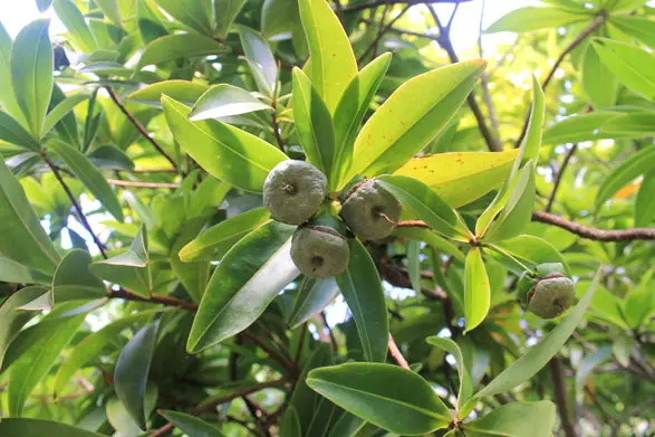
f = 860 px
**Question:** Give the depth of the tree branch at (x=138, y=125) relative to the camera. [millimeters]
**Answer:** The tree branch at (x=138, y=125) sits about 606 mm away.

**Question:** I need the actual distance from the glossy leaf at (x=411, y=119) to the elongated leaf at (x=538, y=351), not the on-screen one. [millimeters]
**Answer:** 127 mm or so.

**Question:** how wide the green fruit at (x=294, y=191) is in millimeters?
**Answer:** I'd say 30 mm.

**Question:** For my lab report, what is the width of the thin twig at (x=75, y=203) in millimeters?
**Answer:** Something like 3 mm.

